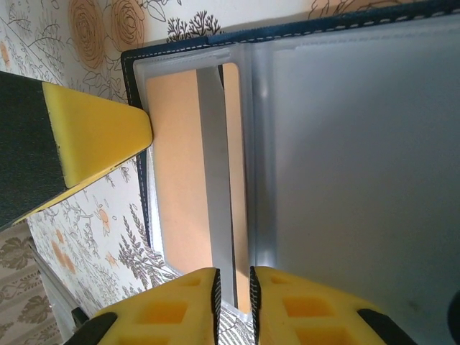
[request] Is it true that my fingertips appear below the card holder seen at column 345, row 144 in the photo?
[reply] yes
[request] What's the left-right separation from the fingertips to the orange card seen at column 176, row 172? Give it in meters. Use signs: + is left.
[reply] 0.023
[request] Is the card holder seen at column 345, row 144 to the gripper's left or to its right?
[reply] right
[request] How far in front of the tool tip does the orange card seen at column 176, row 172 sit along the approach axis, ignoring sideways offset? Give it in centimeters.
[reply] 3.1
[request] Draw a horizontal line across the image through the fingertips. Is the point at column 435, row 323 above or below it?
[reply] below
